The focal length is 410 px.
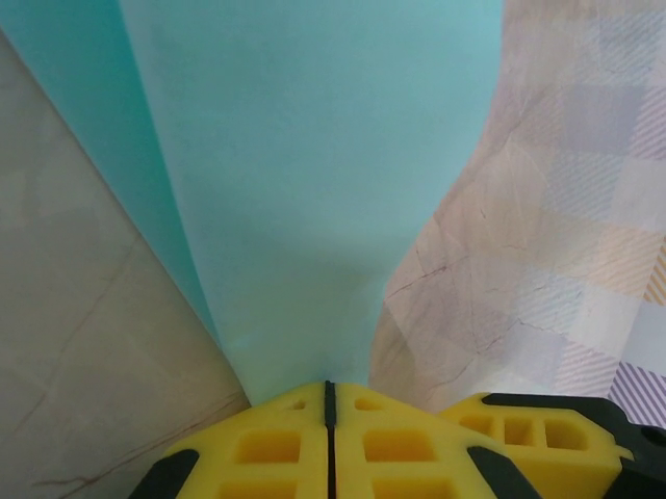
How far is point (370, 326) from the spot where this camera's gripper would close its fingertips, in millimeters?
20

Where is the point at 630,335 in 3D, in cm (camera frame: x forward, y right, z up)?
(52.8, 39.5, -11.0)

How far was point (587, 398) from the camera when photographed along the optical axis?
125mm

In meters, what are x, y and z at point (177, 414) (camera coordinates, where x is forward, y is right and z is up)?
(0.070, -0.026, -0.028)

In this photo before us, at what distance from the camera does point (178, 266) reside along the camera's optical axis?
0.061 metres

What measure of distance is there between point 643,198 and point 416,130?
31.1 centimetres

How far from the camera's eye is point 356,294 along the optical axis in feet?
0.295

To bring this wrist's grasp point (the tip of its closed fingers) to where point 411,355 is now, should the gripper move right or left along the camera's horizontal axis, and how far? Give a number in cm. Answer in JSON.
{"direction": "right", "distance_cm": 2.4}

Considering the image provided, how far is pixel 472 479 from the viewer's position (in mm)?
56

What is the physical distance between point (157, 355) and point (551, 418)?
0.365 feet

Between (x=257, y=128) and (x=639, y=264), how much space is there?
451mm

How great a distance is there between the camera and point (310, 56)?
0.210 feet

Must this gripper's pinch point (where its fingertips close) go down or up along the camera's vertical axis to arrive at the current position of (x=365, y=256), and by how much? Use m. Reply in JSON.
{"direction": "up", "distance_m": 0.034}

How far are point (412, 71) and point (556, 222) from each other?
13.3 cm

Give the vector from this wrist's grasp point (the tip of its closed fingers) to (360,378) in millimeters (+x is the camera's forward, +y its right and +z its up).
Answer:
(11, 8, 3)

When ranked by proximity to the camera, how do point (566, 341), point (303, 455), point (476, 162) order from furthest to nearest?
1. point (566, 341)
2. point (476, 162)
3. point (303, 455)

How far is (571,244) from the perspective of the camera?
0.207 m

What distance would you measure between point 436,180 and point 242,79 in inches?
2.28

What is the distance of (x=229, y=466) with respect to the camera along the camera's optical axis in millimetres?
60

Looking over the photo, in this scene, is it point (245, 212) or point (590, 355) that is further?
point (590, 355)

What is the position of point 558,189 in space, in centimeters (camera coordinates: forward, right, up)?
(17.0, 9.7, 2.6)

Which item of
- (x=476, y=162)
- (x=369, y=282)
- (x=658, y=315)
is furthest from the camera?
(x=658, y=315)

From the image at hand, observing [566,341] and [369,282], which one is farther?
[566,341]

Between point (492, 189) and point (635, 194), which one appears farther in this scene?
point (635, 194)

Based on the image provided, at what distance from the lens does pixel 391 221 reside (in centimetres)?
9.1

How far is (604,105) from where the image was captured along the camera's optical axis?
18.2cm

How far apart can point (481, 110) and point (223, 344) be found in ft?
0.285
